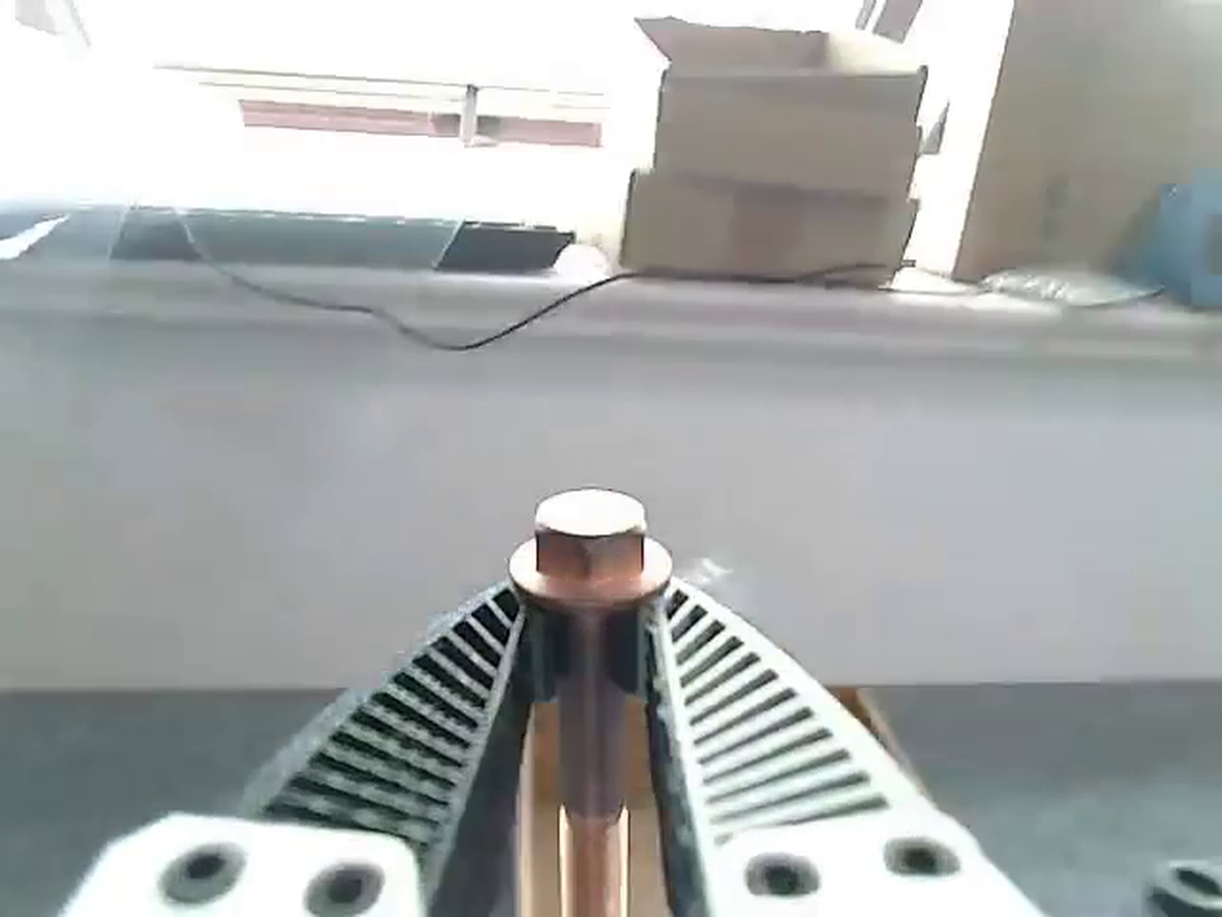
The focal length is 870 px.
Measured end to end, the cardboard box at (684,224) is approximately 14.4 centimeters.
